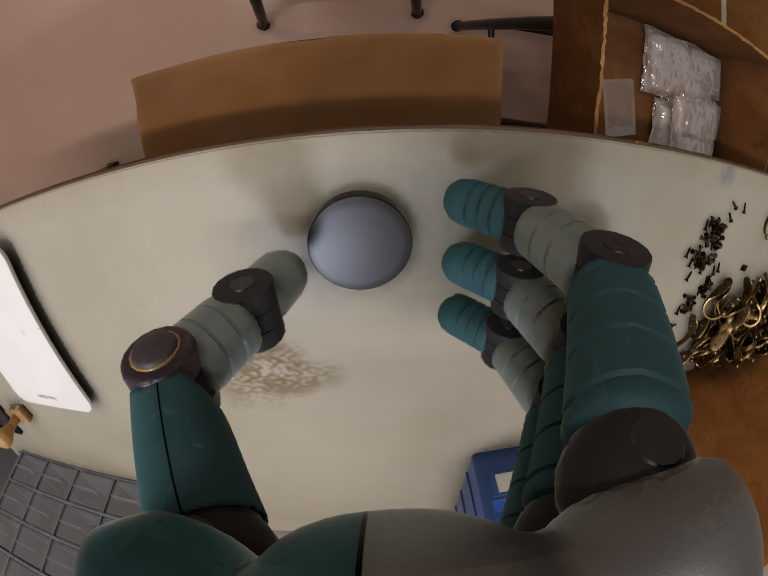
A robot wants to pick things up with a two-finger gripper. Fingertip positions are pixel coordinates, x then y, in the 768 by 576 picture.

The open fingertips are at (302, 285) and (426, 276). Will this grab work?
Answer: No

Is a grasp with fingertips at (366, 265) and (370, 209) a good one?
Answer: No

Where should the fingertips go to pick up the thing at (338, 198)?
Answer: [[293, 239], [426, 238]]

